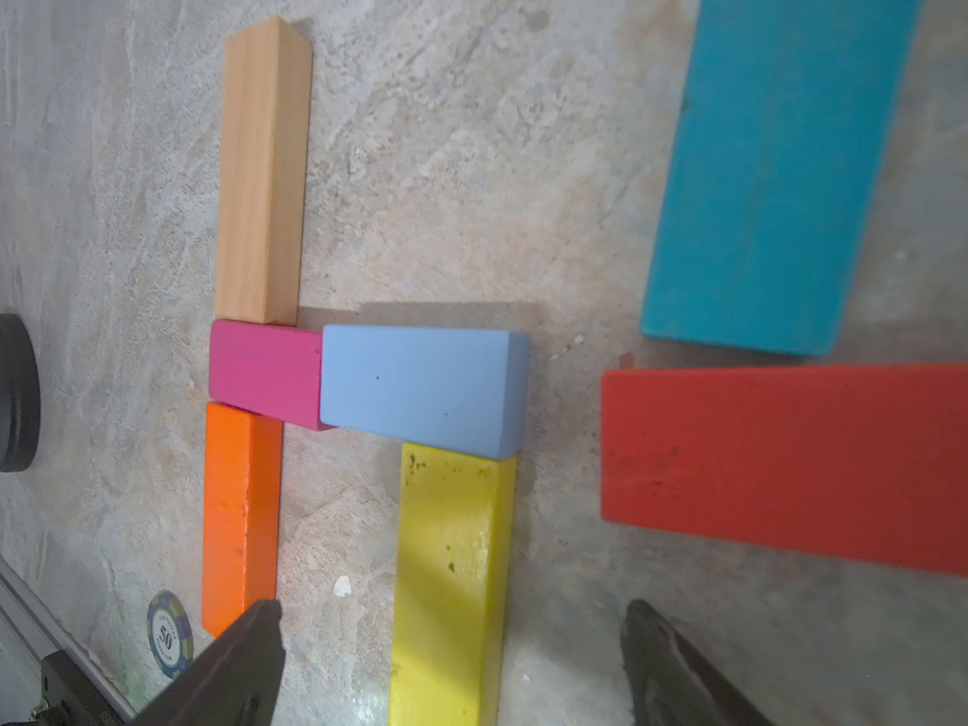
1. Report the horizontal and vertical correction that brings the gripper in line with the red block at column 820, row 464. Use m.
right by 0.06 and up by 0.05
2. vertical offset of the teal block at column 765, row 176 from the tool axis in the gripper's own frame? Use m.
up by 0.09
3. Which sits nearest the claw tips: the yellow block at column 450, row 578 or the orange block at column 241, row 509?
yellow block
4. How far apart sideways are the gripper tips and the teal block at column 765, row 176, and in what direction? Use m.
right by 0.05
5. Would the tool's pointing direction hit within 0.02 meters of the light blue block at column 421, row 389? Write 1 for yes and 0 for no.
0
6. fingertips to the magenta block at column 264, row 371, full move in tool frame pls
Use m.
left by 0.06, up by 0.03 and forward by 0.06
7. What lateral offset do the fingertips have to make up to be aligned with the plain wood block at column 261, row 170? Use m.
left by 0.06
